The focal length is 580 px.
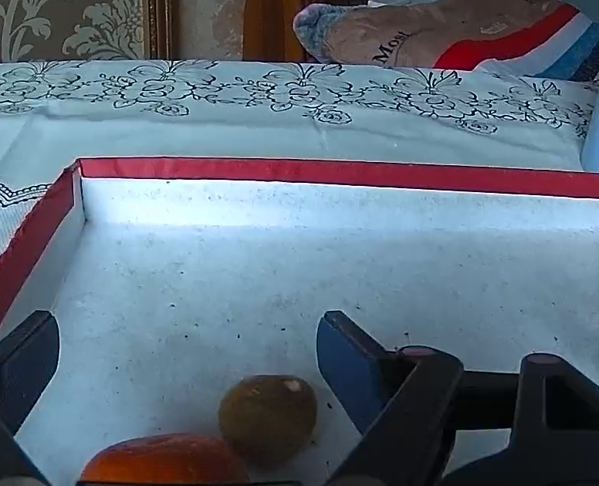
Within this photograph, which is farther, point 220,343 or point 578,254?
point 578,254

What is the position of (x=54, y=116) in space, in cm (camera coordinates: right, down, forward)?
(-17.5, -9.0, 38.4)

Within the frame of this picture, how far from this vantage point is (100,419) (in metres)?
0.179

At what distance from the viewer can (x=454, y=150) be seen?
1.298 feet

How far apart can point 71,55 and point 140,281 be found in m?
0.733

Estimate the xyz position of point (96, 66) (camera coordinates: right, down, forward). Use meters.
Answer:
(-0.184, -0.162, 0.491)

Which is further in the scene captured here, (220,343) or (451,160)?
(451,160)

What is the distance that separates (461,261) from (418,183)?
4.5cm

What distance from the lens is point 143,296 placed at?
0.768 feet

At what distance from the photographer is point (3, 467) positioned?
61 millimetres

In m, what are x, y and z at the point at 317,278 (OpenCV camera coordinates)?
(0.008, 0.016, 0.256)

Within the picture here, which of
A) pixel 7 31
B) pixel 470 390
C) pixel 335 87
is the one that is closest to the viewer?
pixel 470 390

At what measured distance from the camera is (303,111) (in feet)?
1.410

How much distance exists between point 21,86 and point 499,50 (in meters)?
0.970

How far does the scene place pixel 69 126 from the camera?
0.371 metres

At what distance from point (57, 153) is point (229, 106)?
14.0 cm

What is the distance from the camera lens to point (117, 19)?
0.870 m

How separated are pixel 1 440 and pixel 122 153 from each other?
0.990 feet

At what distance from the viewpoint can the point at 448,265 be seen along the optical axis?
0.270 m

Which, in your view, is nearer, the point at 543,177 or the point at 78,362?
the point at 78,362

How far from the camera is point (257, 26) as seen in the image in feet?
3.696

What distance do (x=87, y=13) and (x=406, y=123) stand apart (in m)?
0.633

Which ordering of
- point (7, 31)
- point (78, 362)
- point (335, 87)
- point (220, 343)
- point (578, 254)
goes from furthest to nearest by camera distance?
point (7, 31)
point (335, 87)
point (578, 254)
point (220, 343)
point (78, 362)
